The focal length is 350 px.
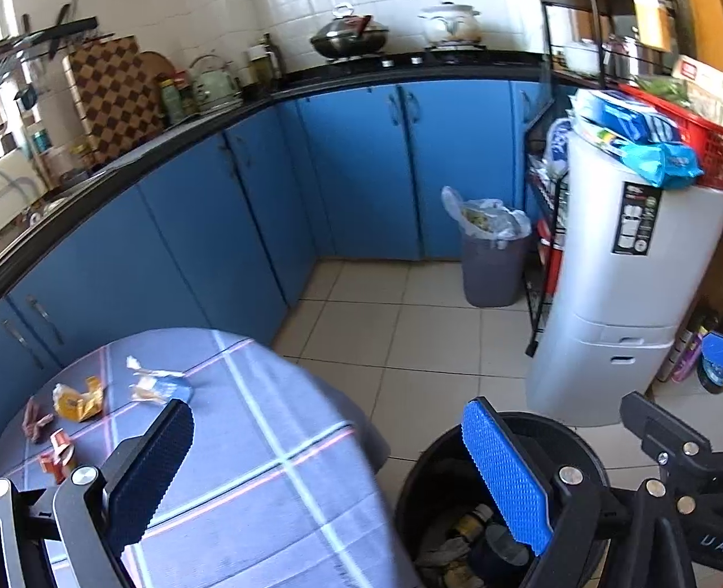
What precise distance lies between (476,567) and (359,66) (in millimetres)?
1545

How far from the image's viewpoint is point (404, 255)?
1.45m

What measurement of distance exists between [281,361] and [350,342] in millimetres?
855

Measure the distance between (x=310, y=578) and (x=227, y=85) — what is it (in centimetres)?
154.1

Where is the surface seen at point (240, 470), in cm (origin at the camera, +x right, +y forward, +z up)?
(-10.0, 25.4, -14.9)

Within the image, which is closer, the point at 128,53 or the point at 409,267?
the point at 128,53

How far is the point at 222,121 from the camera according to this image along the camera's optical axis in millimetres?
870

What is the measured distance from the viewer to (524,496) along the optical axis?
0.221ft

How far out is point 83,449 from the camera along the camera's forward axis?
0.891 ft

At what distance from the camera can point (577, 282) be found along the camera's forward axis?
0.60 m

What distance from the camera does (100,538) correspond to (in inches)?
1.56

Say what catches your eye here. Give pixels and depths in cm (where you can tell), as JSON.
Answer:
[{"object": "blue checked tablecloth", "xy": [261, 514], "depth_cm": 22.2}, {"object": "white appliance", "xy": [627, 299]}, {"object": "red basket", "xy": [695, 135]}, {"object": "bag", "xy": [494, 222], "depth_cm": 106.0}]

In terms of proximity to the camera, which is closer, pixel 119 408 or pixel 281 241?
pixel 119 408

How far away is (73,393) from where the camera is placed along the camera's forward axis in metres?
0.31

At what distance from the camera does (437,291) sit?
1.32m

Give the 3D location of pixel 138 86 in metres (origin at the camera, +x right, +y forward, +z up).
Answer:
(-0.759, 0.882, 0.756)

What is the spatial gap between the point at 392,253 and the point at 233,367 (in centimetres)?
116.6

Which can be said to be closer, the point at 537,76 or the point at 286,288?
the point at 537,76
